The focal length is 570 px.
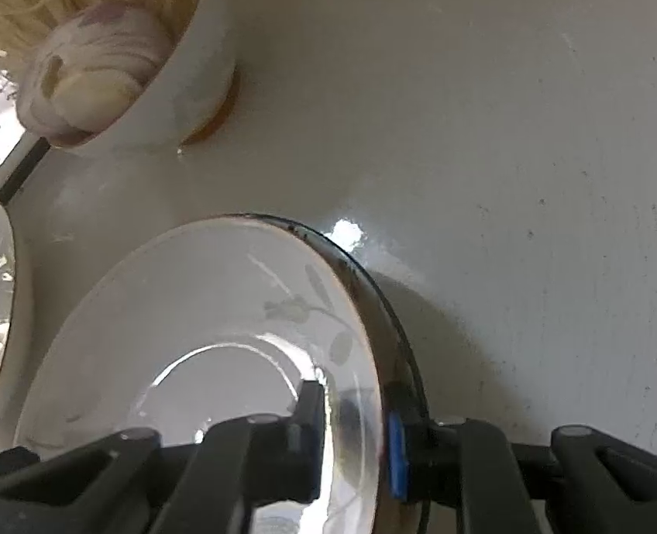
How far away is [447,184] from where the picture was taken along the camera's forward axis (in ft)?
0.681

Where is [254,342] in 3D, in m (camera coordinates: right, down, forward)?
(-0.025, 0.026, 0.194)

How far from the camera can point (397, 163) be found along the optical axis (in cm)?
22.2

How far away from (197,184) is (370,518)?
0.204m

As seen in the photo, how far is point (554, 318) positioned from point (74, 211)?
29.6 cm

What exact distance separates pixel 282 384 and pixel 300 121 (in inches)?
5.06

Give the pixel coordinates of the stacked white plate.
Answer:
(214, 337)

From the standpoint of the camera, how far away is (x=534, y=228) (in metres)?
0.185

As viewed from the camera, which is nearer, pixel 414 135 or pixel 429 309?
pixel 429 309

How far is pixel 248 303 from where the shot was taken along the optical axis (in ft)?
0.630

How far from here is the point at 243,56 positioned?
0.972 feet

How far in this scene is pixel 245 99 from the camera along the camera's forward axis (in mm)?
283

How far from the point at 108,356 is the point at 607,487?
195 mm

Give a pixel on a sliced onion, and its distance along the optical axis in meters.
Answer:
(94, 70), 0.210 meters

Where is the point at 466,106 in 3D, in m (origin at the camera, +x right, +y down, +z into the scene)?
(0.053, -0.062, 0.213)

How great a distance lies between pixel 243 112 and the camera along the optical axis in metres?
0.281

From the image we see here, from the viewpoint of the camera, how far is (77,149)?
0.242 m

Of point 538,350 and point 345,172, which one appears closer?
point 538,350

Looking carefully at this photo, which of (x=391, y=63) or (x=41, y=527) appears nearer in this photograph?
(x=41, y=527)
